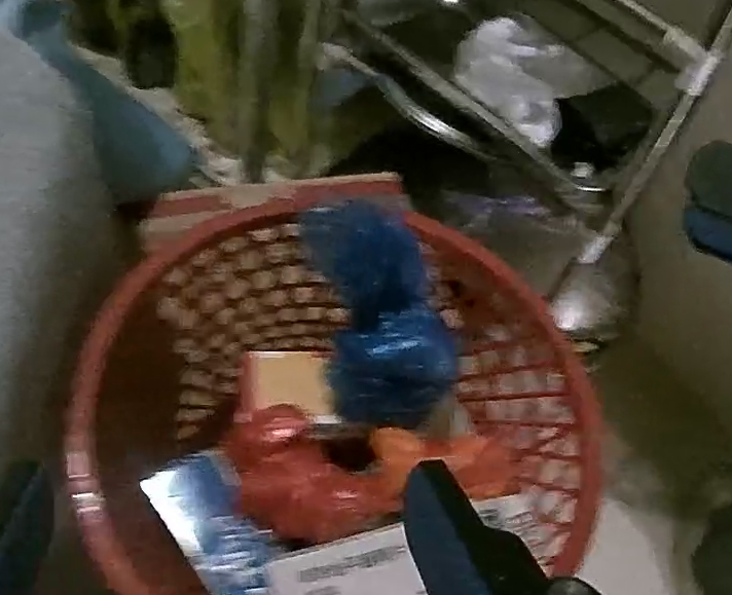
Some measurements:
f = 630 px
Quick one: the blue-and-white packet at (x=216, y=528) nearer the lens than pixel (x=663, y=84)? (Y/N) Y
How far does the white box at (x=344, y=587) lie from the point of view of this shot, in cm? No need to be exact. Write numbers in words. Twenty-six centimetres
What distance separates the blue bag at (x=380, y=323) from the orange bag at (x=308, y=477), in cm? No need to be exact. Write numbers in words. Nine centimetres
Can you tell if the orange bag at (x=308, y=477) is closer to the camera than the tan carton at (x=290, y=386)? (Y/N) Y
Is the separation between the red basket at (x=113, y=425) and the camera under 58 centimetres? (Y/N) Y
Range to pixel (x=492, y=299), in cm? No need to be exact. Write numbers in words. Thirty-four centimetres
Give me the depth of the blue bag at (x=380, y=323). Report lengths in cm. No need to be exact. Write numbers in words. Thirty-three centimetres
